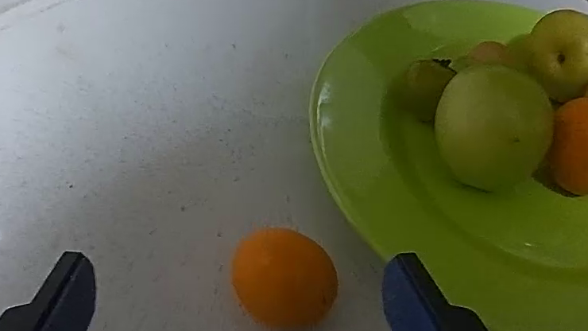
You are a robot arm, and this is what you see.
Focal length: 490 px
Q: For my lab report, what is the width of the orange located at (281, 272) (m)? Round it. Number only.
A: 0.03
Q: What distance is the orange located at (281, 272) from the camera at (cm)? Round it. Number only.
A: 14
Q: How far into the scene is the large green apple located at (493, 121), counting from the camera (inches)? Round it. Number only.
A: 6
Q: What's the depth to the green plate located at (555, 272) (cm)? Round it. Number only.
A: 15
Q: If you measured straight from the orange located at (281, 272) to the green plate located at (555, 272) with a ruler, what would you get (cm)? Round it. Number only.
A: 11
